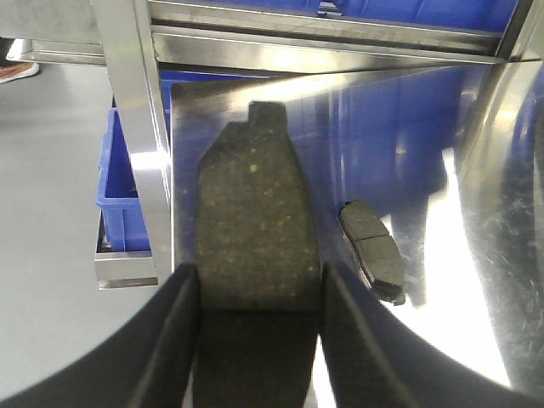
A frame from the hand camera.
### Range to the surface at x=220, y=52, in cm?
Roughly 58.6 centimeters from the viewpoint.

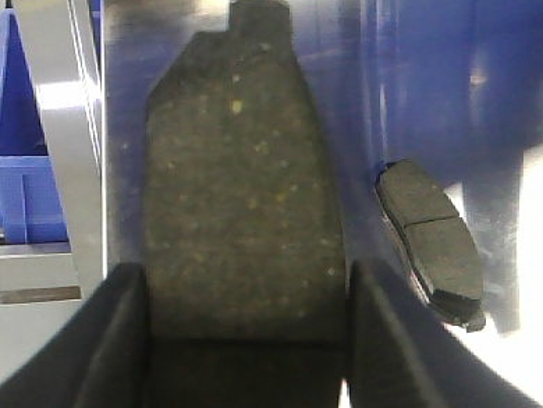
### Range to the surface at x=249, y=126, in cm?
Roughly 11.5 centimeters from the viewpoint.

